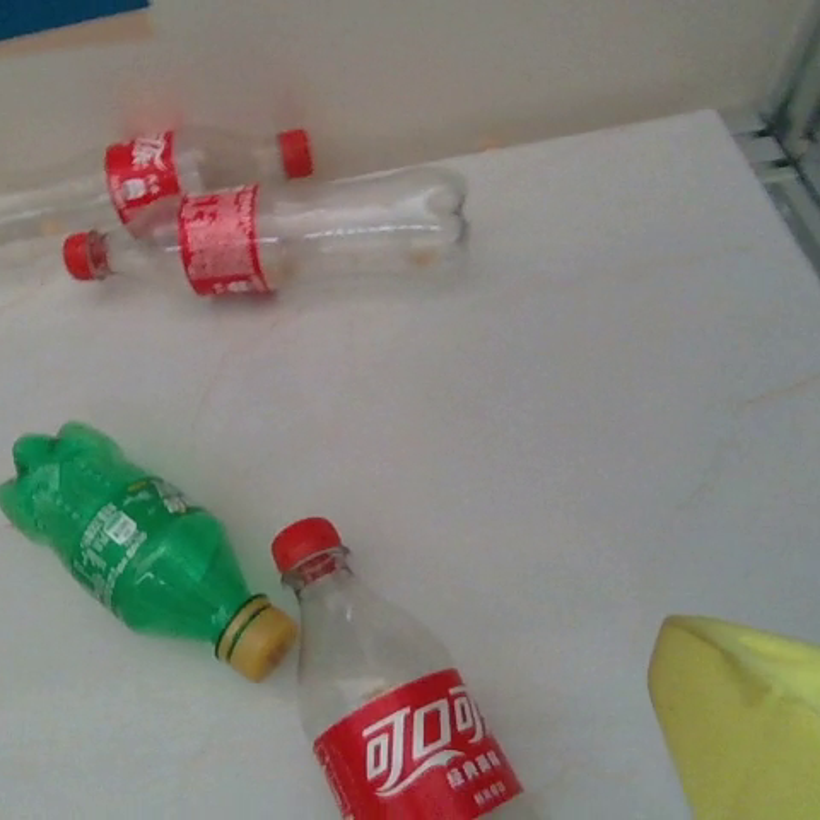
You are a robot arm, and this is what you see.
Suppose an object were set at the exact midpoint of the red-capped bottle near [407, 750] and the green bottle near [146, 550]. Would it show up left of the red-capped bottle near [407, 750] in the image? Yes
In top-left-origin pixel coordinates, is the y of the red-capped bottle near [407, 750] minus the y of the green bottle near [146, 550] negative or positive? Positive
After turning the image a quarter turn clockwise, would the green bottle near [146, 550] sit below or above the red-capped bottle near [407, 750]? Above
